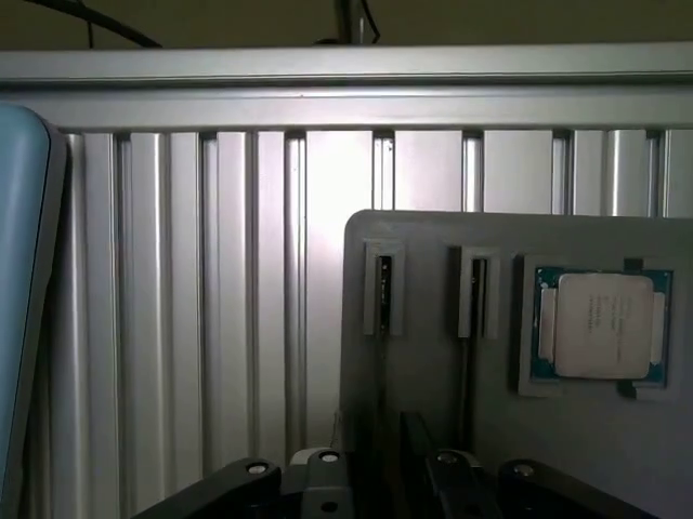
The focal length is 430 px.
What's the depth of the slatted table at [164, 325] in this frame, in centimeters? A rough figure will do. 19 cm
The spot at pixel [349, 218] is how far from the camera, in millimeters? 187 mm
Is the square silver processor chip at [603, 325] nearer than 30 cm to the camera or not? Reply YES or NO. YES
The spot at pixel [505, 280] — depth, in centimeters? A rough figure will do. 18 cm
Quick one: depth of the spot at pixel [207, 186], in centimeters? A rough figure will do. 19 cm
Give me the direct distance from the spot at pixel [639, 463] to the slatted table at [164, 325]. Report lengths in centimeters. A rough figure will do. 22 cm
